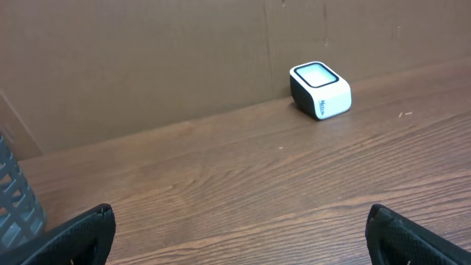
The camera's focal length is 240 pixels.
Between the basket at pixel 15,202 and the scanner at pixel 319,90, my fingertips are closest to the basket.
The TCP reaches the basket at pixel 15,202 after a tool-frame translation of 248 mm left, 114 mm down and 132 mm forward.
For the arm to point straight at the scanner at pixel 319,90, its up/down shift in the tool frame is 61 mm down.
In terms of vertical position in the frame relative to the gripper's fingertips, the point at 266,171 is further up.
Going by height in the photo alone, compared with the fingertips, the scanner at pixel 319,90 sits higher.
